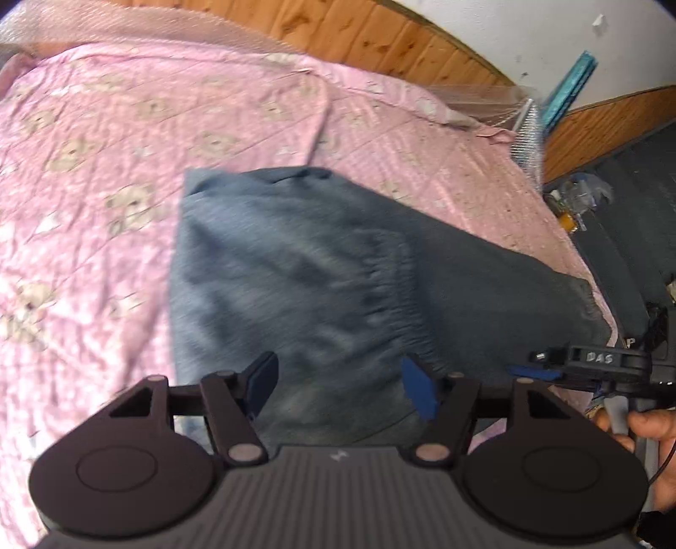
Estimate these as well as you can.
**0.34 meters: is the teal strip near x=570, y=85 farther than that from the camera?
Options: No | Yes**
Yes

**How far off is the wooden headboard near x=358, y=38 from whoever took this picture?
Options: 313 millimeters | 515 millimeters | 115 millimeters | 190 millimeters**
515 millimeters

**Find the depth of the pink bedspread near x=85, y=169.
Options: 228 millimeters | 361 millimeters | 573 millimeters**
228 millimeters

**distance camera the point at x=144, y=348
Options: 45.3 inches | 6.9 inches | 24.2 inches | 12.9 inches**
6.9 inches

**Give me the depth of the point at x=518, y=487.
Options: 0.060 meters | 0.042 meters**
0.042 meters

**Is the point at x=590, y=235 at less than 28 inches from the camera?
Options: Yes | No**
No

